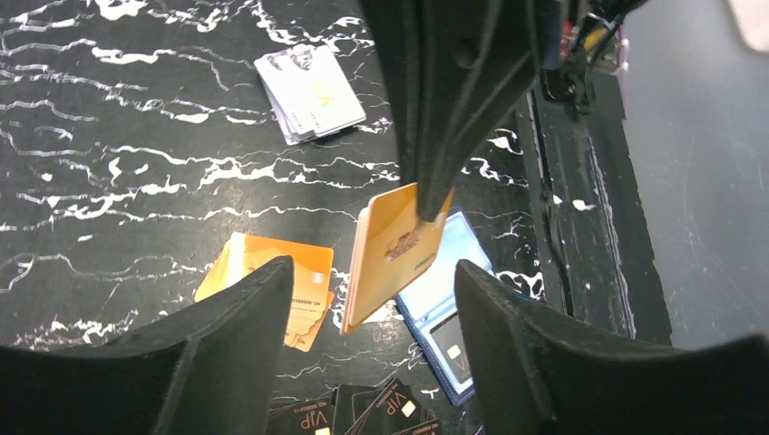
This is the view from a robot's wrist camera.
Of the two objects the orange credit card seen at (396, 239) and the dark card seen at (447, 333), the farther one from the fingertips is the dark card.
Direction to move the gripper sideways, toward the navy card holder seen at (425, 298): right.
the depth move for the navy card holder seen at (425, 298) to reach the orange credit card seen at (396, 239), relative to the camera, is closer
